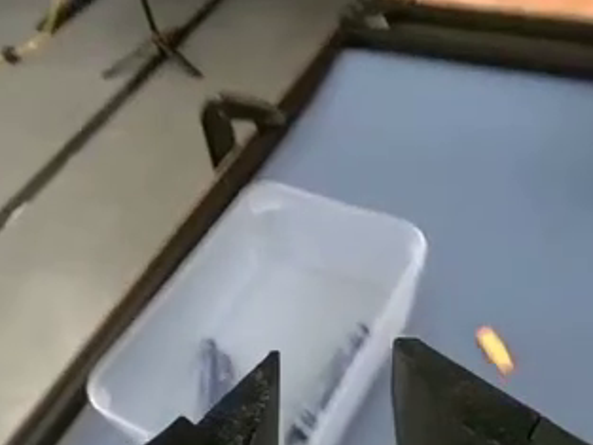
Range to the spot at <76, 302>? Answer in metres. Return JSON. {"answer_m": 1.59}
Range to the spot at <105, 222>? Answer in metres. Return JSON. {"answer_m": 1.78}
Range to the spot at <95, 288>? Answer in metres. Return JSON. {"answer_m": 1.61}
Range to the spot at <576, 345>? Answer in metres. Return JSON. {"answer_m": 0.37}
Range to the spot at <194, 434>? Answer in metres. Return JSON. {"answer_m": 0.07}
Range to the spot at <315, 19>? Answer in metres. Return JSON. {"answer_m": 2.40}
